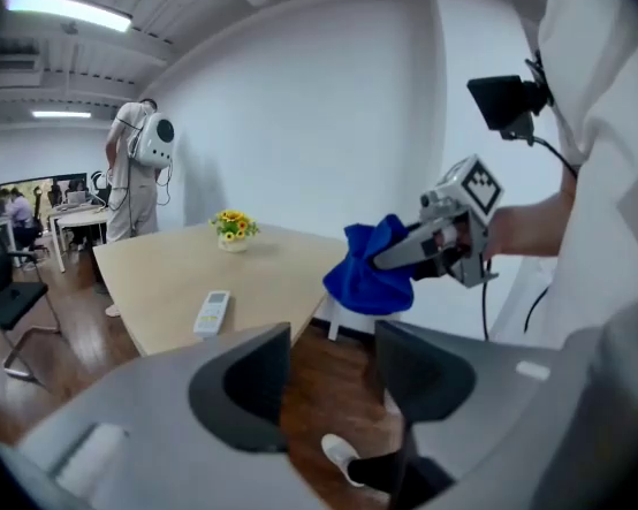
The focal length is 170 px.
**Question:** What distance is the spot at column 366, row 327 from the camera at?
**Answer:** Somewhere near 117.4 centimeters.

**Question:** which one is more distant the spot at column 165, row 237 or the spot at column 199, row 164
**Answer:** The spot at column 199, row 164 is deeper.

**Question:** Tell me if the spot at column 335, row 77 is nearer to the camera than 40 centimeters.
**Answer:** no

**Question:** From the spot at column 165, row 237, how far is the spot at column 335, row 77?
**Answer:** That's roughly 130.3 centimeters.

